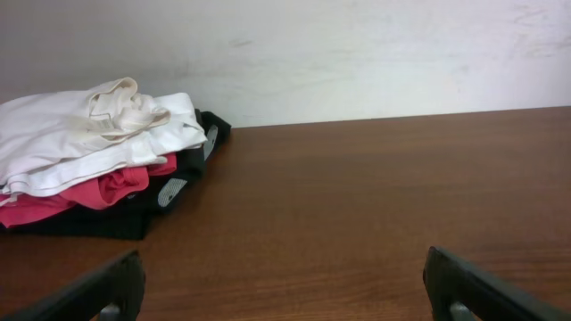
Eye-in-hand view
how much do we shift the wrist sideways to center the fingers on the white fabric seen at (179, 135)
(Unit: cm)
=> Best guess: 14.3 centimetres to the left.
How far should the end effector advance along its axis to be level with the white fabric seen at (179, 135) in cm?
=> The white fabric seen at (179, 135) is 29.1 centimetres ahead.
